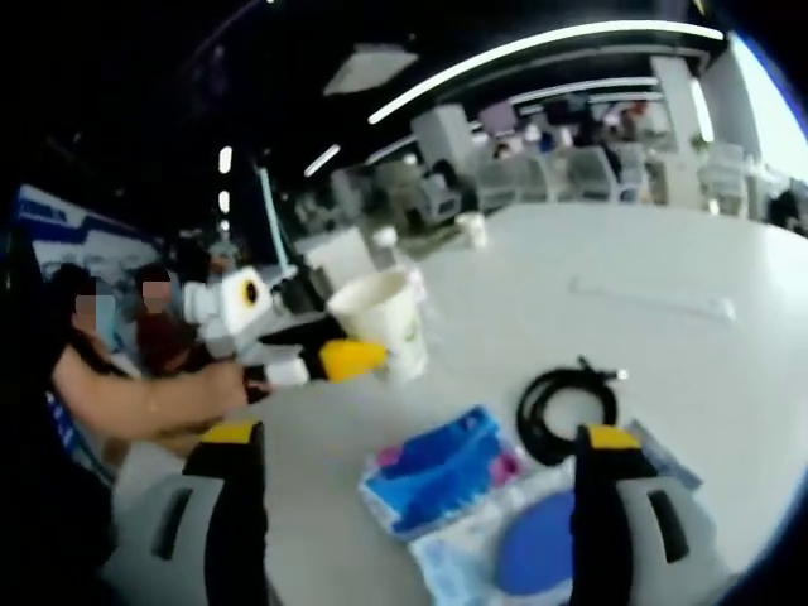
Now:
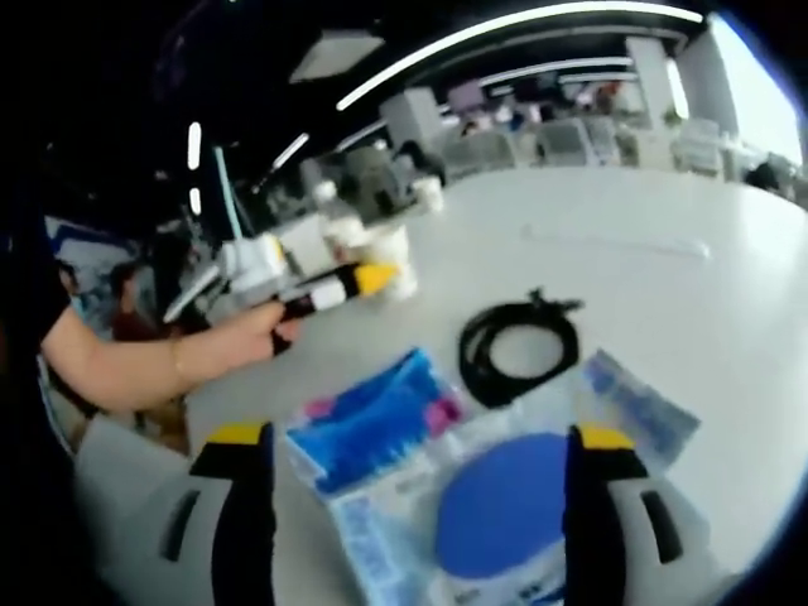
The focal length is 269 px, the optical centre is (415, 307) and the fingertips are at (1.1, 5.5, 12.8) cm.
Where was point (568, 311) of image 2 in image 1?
[610, 380]
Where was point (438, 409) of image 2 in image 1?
[500, 465]
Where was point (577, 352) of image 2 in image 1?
[615, 419]
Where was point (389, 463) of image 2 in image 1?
[456, 509]
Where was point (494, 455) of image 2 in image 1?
[548, 503]
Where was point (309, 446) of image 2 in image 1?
[385, 494]
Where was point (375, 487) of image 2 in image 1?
[449, 530]
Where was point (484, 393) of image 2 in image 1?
[540, 453]
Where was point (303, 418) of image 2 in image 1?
[375, 467]
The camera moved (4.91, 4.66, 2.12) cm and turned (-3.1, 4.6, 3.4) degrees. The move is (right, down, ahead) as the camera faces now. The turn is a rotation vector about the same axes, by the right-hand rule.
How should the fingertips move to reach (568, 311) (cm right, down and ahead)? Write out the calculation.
Match in image 1: (610, 380)
Lens distortion: too large to triangulate
Depth by eye ≈ 22.8 cm
Right of the camera ≈ 14.7 cm
Down from the camera ≈ 0.4 cm
Offset = (right, down, depth) − fingertips = (14.7, 0.4, 22.8) − (1.1, 5.5, 12.8) = (13.6, -5.1, 10.0) cm
Would the fingertips close on that exact spot? no
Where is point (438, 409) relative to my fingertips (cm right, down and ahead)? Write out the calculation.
Match in image 1: (500, 465)
Lens distortion: too large to triangulate
Depth by eye ≈ 19.0 cm
Right of the camera ≈ 1.7 cm
Down from the camera ≈ 7.6 cm
Offset = (right, down, depth) − fingertips = (1.7, 7.6, 19.0) − (1.1, 5.5, 12.8) = (0.6, 2.1, 6.2) cm
Would the fingertips close on that exact spot? no
